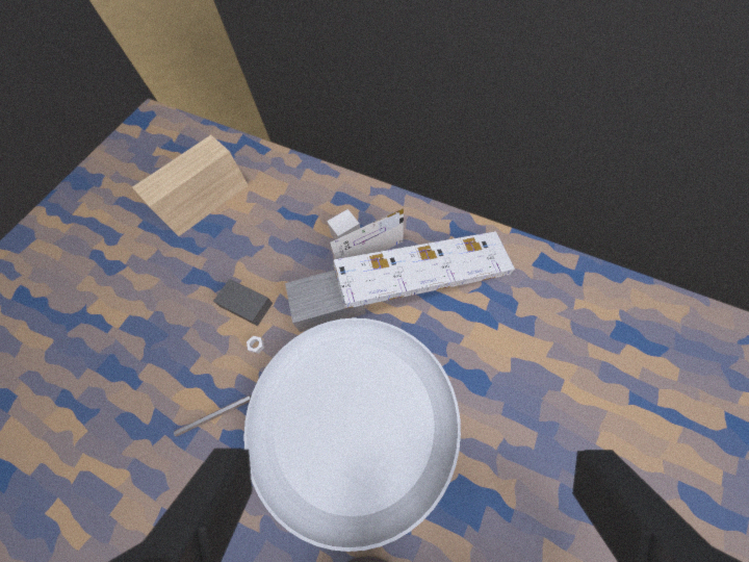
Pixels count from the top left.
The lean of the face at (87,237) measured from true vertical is 90 deg.
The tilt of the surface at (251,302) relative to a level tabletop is 0 deg.
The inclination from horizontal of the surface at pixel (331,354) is 1 deg.
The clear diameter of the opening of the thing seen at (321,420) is 8 inches.
